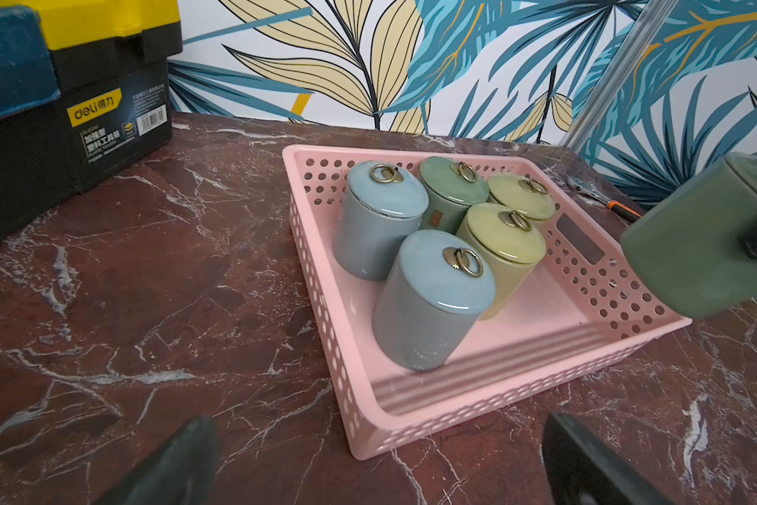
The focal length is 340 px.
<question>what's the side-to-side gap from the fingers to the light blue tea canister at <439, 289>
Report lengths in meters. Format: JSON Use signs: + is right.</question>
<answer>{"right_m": 0.043}</answer>
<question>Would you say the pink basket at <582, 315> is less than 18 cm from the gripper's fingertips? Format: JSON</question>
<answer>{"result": false}</answer>
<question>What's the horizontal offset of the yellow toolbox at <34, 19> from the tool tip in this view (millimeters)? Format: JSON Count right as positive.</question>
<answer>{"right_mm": -226}</answer>
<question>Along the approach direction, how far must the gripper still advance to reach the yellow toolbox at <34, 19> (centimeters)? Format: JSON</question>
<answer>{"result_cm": 19.8}</answer>
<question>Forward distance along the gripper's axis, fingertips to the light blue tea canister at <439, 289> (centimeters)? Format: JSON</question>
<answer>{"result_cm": 14.0}</answer>
